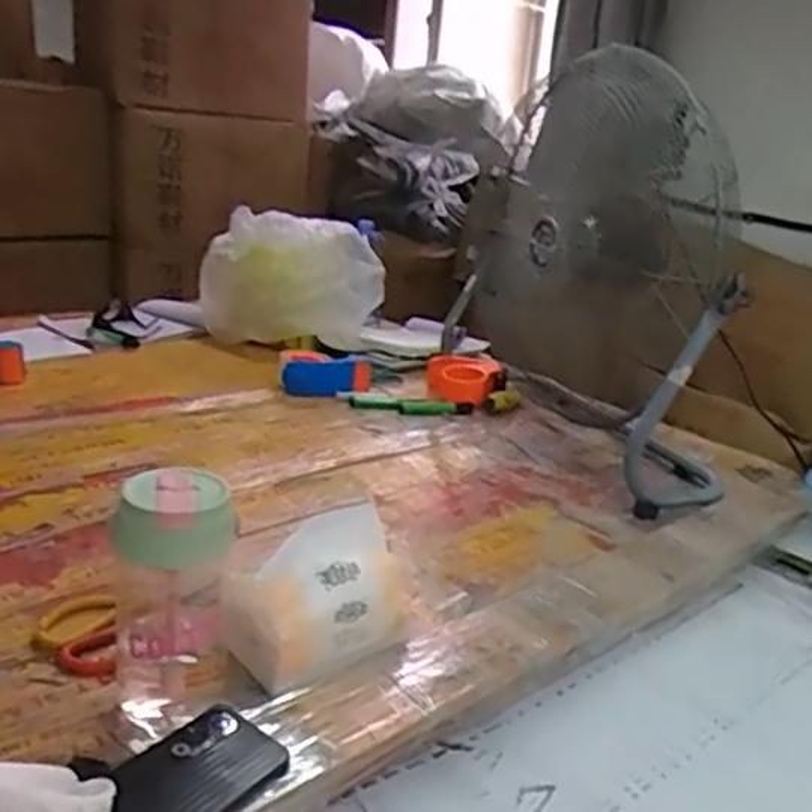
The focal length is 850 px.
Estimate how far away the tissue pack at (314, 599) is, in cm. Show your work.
Edges: (223, 640), (395, 560)
True size ≈ 16.1 cm
Size in the image = √((395 - 223)² + (640 - 560)²) = 190 px
Depth = focal length · true size / size in the image = 850 · 16.1 / 190 = 72.0 cm
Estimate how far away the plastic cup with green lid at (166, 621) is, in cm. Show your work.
Edges: (158, 467), (158, 739)
True size ≈ 20.7 cm
Size in the image = 739 - 467 = 272 px
Depth = focal length · true size / size in the image = 850 · 20.7 / 272 = 64.7 cm
